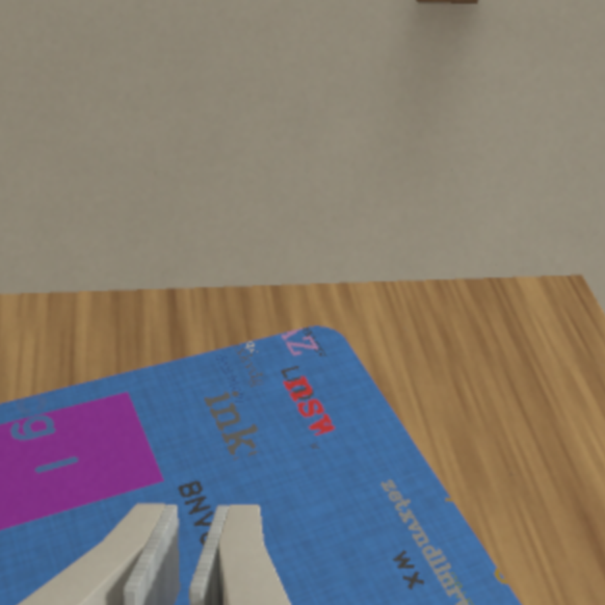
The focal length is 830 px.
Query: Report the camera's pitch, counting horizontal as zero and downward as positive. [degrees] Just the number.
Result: 42
